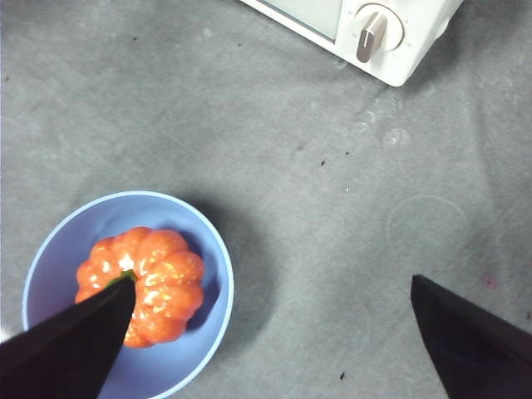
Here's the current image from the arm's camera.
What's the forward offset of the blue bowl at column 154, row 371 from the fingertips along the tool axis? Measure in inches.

3.6 inches.

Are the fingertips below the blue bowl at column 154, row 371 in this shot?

No.

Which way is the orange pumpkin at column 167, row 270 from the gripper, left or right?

Left.

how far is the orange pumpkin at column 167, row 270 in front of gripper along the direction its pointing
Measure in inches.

4.1 inches.

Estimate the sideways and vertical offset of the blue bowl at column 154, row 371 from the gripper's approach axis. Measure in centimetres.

8.1 centimetres to the left / 13.0 centimetres down.

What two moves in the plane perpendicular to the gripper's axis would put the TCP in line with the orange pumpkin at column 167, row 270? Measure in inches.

2.7 inches to the left / 2.3 inches down.

